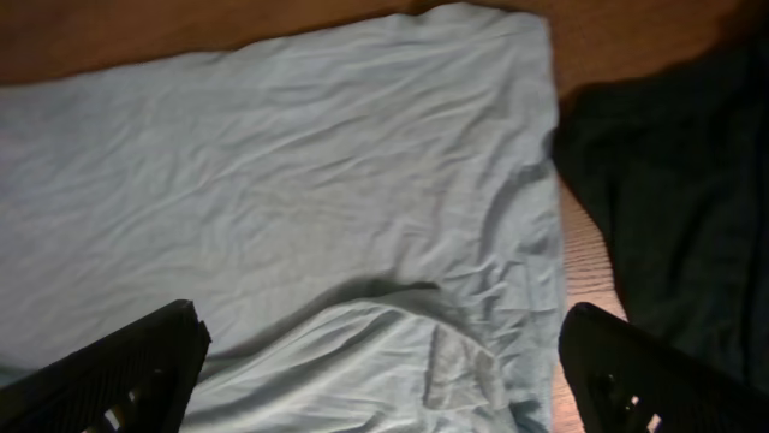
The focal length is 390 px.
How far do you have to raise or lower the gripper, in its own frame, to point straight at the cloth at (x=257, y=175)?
down by 22 millimetres

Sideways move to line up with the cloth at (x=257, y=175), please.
left by 93 millimetres

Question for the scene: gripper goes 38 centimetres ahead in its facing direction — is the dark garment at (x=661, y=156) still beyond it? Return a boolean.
false

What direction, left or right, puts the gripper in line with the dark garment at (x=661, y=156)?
right

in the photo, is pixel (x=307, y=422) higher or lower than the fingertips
lower

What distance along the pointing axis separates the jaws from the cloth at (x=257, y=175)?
204 millimetres

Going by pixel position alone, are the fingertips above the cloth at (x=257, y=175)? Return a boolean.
false

